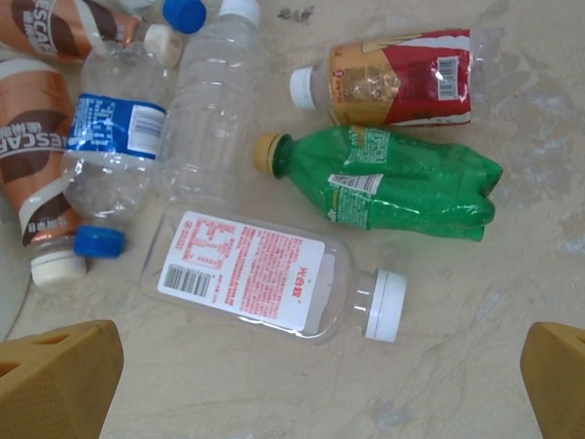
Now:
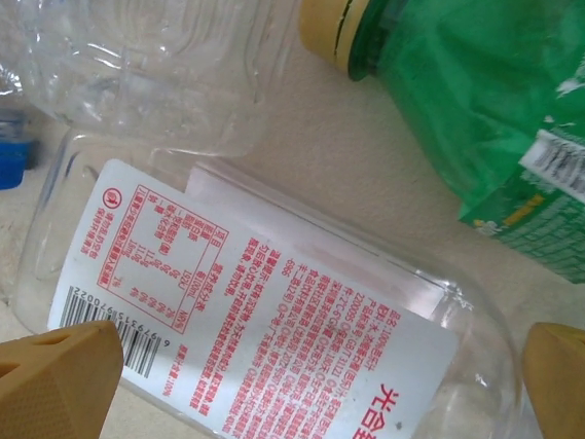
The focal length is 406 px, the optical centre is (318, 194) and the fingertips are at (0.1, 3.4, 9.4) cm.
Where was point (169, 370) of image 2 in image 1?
[215, 289]
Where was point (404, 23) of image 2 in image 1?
[289, 153]
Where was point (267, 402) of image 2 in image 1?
[257, 287]
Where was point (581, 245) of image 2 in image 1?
[355, 203]
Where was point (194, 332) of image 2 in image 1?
[225, 267]
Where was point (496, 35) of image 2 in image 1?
[322, 151]
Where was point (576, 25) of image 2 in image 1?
[345, 145]
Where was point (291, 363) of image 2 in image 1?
[265, 267]
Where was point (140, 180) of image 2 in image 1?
[199, 216]
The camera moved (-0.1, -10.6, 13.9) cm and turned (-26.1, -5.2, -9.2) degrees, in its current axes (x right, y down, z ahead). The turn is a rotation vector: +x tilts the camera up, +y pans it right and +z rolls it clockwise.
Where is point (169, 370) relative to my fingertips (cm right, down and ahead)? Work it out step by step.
In image 1: (215, 289)
Lens distortion: small
Corrected for the turn = (215, 289) rotated by (26.1, 5.2, 9.2) degrees = (255, 87)
Disparity in y = 87 - 370 = -283 px
Pixels from centre = 87 - 194 = -107 px
Depth = (focal length * move down - pixels from centre * move ahead) / disparity = (406 * (-10.6) - (-107) * 13.9) / (-283) = (-4303.6 - (-1487.3)) / (-283) = -2816.3 / (-283) = 10.0 cm
Right of the camera = (x - centre x) * depth / focal length = (169 - 318) * 10.0 / 406 = -3.7 cm
Down from the camera = (y - centre y) * depth / focal length = (370 - 194) * 10.0 / 406 = 4.3 cm
From the fingertips = (right, down, depth) - fingertips = (-3.7, 4.3, 10.0) - (0.1, 3.4, 9.4) = (-3.8, 0.9, 0.6) cm
Between the fingers? maybe
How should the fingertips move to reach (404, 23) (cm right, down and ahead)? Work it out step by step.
In image 1: (289, 153)
Lens distortion: small
Corrected for the turn = (289, 153) rotated by (26.1, 5.2, 9.2) degrees = (350, -59)
Disparity in y = -59 - 23 = -82 px
Pixels from centre = -59 - 194 = -253 px
Depth = (focal length * move down - pixels from centre * move ahead) / disparity = (406 * (-10.6) - (-253) * 13.9) / (-82) = (-4303.6 - (-3516.7)) / (-82) = -786.9 / (-82) = 9.6 cm
Right of the camera = (x - centre x) * depth / focal length = (404 - 318) * 9.6 / 406 = 2.0 cm
Down from the camera = (y - centre y) * depth / focal length = (23 - 194) * 9.6 / 406 = -4.0 cm
From the fingertips = (right, down, depth) - fingertips = (2.0, -4.0, 9.6) - (0.1, 3.4, 9.4) = (1.9, -7.4, 0.2) cm
Between the fingers? no
